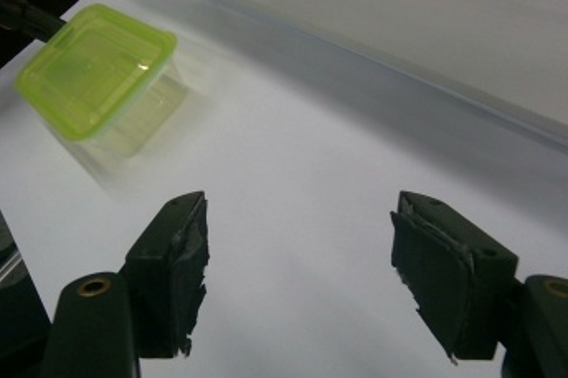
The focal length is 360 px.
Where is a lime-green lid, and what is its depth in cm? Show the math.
Location: (101, 60)
Edges: (44, 116), (139, 22)
Span in the image = sqrt((139 - 44)^2 + (116 - 22)^2) = 134 px
Actual span ≈ 11.0 cm
Depth = focal length * actual span / span in the image = 360 * 11.0 / 134 = 29.6 cm
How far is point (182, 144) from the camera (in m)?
0.29
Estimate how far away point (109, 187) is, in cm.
29.6
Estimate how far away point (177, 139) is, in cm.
29.3
